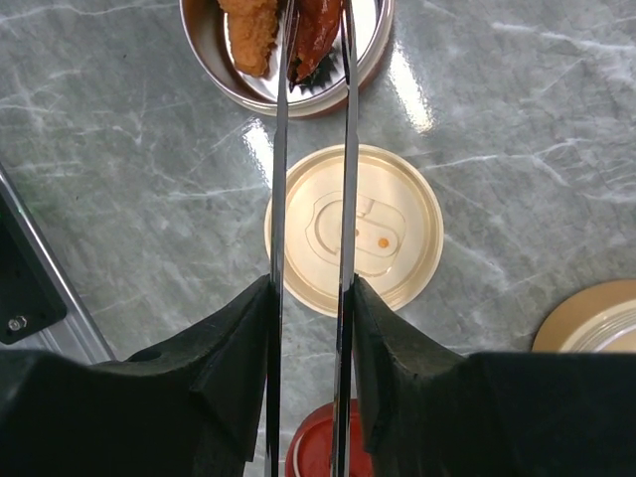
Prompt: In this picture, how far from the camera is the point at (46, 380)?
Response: 0.036 meters

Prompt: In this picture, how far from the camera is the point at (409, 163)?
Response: 0.258 meters

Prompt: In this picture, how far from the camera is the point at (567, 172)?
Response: 0.244 meters

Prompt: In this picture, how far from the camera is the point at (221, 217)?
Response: 0.288 meters

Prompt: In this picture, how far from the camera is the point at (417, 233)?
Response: 0.257 meters

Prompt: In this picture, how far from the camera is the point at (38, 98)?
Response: 0.293 meters

